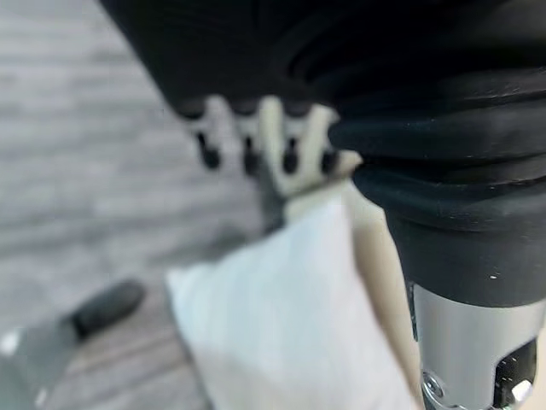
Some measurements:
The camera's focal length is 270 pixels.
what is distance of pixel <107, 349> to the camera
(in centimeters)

approx. 56.7 centimeters

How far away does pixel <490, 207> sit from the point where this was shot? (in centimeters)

approx. 6.2 centimeters

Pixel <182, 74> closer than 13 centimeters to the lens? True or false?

true

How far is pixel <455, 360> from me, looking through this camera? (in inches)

approx. 3.8 inches

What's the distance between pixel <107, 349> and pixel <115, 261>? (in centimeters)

approx. 18.5 centimeters

